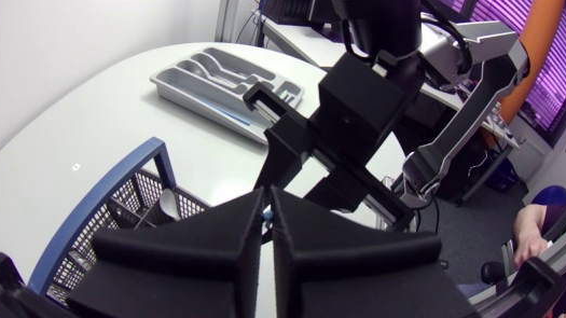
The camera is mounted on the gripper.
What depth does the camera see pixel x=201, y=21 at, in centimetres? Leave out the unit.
104.4

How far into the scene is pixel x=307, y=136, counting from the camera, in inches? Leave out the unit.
6.6

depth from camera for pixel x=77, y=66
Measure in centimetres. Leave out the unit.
49.8

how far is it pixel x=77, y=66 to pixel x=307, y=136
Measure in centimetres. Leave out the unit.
75.6

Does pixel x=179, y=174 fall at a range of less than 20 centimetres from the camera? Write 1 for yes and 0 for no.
0

